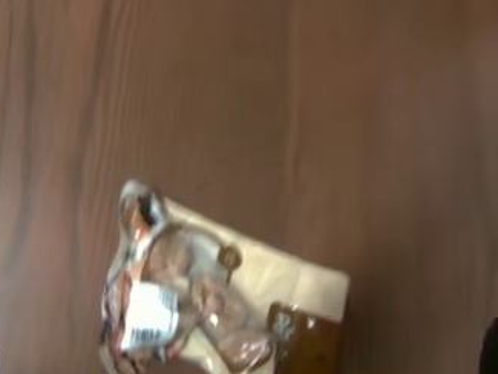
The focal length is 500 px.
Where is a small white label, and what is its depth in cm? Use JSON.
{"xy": [153, 311], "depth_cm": 37.5}
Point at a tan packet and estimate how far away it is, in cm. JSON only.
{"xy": [215, 301], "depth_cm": 41.0}
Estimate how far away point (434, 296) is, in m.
0.499
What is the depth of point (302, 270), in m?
0.464
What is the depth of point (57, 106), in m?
0.436
